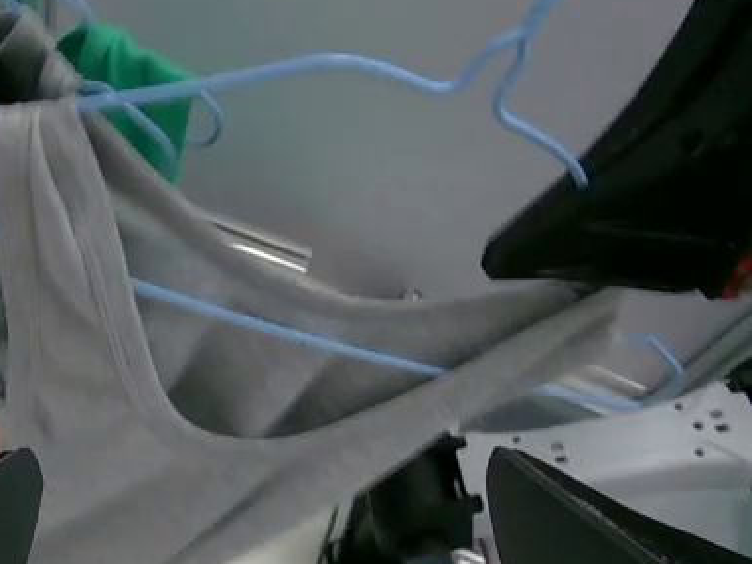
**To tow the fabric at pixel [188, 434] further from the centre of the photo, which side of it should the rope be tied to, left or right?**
left

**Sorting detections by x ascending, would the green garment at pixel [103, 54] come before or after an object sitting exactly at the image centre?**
before

